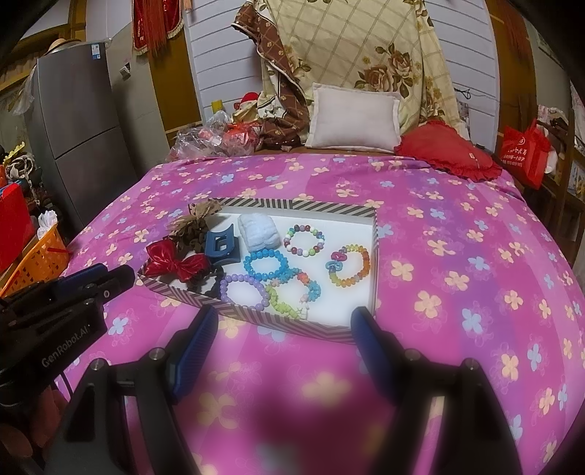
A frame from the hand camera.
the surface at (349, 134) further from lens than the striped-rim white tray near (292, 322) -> Yes.
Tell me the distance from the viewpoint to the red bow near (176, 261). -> 12.4 inches.
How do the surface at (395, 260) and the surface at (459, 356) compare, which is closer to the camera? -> The surface at (459, 356).
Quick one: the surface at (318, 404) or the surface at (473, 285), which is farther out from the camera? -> The surface at (473, 285).
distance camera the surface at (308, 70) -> 31.7 inches.
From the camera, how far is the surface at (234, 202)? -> 17.0 inches.
